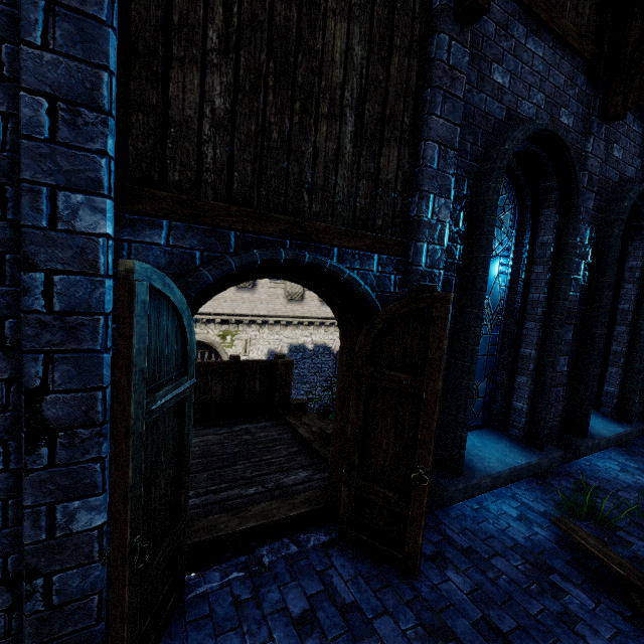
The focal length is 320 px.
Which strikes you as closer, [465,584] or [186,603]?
[186,603]

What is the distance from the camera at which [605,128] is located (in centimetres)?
464

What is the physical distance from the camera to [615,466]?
18.3 ft

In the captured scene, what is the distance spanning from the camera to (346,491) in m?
3.32

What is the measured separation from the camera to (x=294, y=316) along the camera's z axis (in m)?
25.5

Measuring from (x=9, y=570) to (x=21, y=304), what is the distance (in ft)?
5.56

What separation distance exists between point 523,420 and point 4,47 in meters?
6.15

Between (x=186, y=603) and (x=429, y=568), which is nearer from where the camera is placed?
(x=186, y=603)

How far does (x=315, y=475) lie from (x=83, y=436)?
10.5ft

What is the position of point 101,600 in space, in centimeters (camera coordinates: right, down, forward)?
(-155, 195, 226)

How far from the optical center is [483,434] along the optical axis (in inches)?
187

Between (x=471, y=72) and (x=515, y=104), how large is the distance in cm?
80

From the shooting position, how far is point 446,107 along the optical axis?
318 centimetres

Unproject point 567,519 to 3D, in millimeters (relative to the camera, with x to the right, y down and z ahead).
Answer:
(2763, 2230, 3631)

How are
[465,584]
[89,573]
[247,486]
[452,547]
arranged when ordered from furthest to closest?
[247,486] > [452,547] > [465,584] > [89,573]

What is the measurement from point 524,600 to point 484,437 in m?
2.04

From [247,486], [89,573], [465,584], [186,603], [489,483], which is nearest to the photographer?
[89,573]

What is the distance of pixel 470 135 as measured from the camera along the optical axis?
11.4 feet

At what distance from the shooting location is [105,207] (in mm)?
1981

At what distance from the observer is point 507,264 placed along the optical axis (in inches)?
185

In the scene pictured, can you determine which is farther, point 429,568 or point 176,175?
point 429,568

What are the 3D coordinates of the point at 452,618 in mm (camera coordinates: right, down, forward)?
(1078, 2452, 2664)

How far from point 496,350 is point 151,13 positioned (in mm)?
5236
